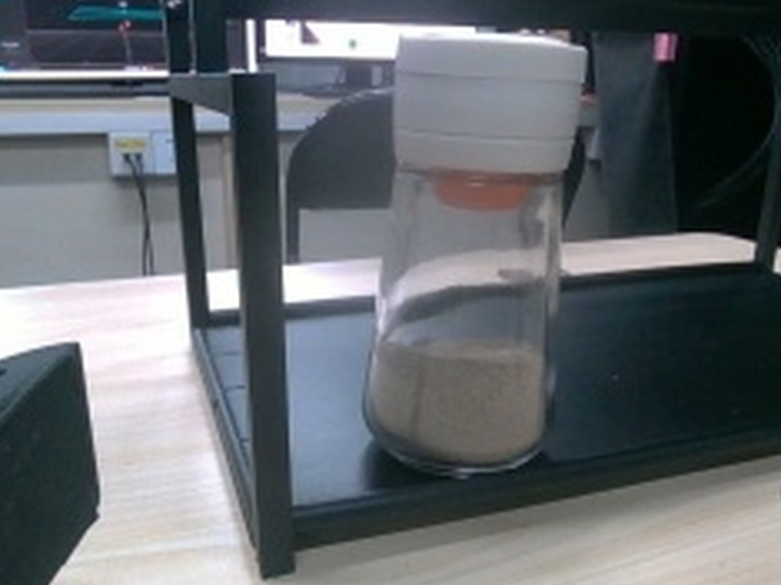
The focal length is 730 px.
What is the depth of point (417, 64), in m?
0.25
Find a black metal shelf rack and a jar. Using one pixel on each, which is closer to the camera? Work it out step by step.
Black metal shelf rack: at (682, 340), depth: about 44.5 cm
Jar: at (490, 84), depth: about 24.4 cm
Comparison: 24.4 < 44.5
Closer to the camera: jar
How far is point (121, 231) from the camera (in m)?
1.63
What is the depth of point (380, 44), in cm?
203.6
